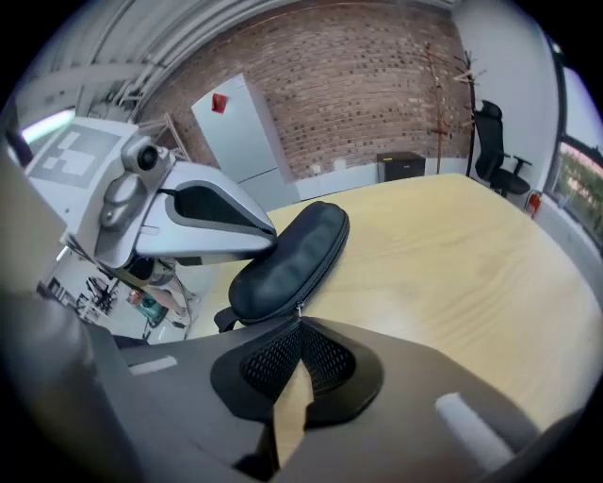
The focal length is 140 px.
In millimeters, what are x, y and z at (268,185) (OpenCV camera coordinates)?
(-302, -528, 1211)

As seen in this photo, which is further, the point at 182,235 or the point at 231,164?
the point at 231,164

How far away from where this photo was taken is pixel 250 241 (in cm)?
9.8

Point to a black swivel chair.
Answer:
[497, 141]

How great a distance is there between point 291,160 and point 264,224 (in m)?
1.745

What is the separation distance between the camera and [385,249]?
6.39 inches

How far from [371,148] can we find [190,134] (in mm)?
2256

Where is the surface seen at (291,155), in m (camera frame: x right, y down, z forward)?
(-0.127, -1.038, 1.503)

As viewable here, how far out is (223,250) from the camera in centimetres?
8.6

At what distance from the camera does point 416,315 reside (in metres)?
0.098

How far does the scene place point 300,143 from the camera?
1412 millimetres

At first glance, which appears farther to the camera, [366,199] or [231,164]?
[231,164]

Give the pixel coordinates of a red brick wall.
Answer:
[377,85]

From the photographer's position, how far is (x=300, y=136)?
4.438ft

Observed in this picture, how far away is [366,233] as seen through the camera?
195 millimetres

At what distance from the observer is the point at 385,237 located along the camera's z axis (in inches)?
6.97

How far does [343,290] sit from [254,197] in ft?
4.439

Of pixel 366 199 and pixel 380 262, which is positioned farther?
pixel 366 199

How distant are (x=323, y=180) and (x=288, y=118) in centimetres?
82.6

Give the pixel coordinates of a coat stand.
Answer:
(442, 94)
